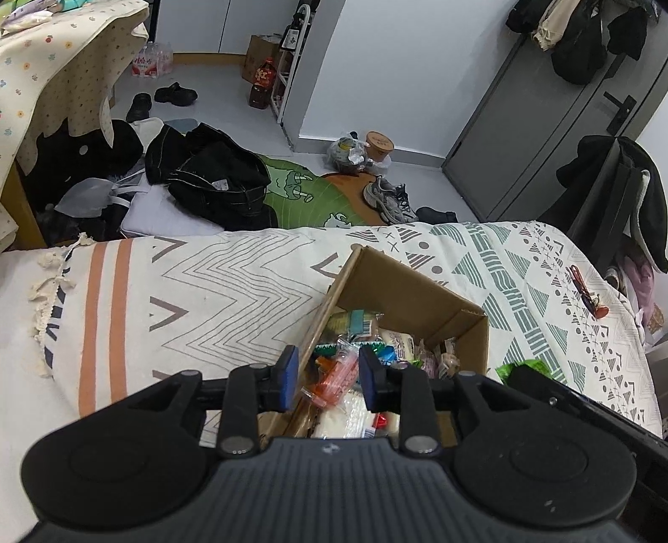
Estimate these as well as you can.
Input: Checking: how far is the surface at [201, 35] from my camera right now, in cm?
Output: Approx. 159.7 centimeters
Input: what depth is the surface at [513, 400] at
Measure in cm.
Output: Approx. 7.5 centimeters
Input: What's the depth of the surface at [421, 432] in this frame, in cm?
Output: Approx. 6.4 centimeters
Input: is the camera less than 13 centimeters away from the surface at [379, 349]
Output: No
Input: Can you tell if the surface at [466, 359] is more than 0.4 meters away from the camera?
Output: No
